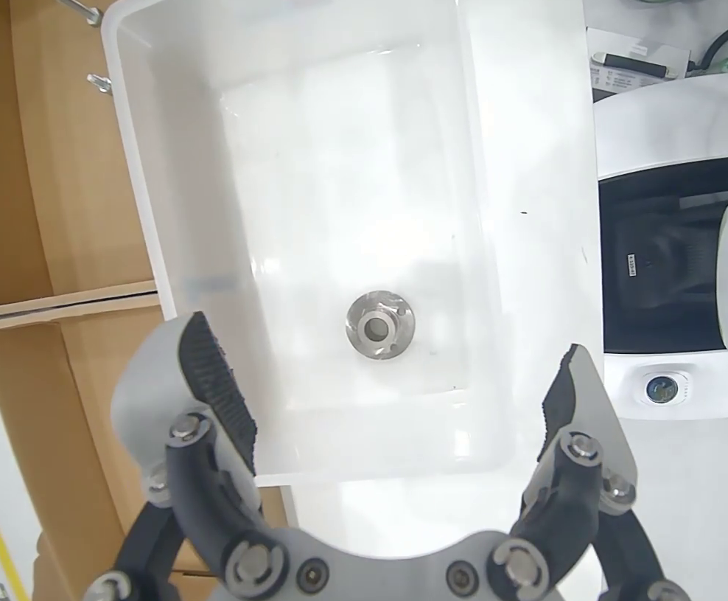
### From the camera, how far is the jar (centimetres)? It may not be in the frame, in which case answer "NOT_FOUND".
NOT_FOUND

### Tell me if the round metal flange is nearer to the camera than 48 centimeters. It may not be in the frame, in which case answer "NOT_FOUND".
yep

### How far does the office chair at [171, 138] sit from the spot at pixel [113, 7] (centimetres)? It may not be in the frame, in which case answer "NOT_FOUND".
NOT_FOUND

